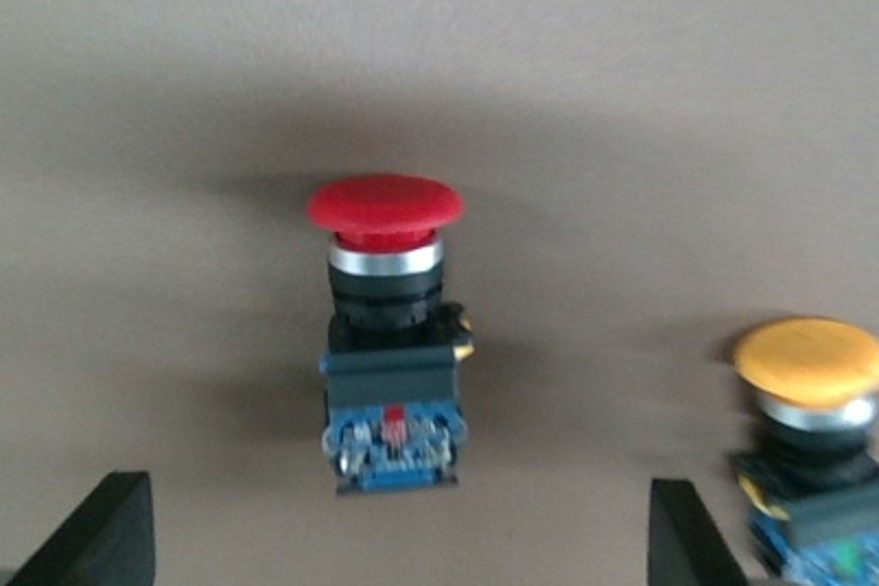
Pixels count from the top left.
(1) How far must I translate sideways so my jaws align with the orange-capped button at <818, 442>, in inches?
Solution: right 4.2
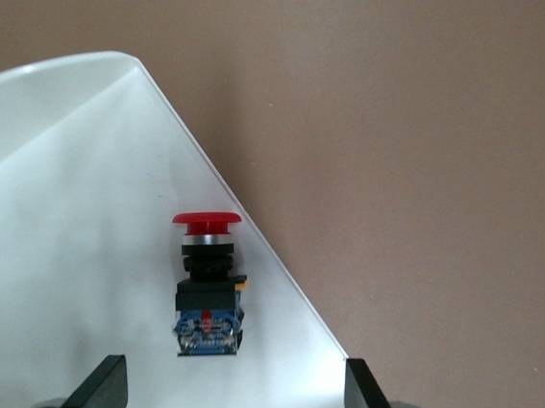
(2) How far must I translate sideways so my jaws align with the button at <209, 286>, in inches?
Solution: left 0.8
